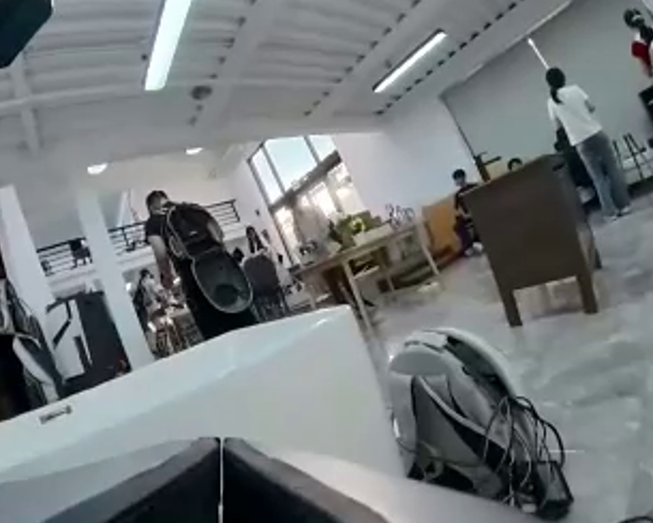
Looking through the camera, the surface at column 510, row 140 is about 4254mm away.
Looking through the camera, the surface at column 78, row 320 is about 2508mm away.
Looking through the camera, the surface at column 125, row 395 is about 805mm away.
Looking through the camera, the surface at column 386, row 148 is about 5046mm away.
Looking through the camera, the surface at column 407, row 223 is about 3302mm away.
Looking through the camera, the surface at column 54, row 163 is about 2318mm away.
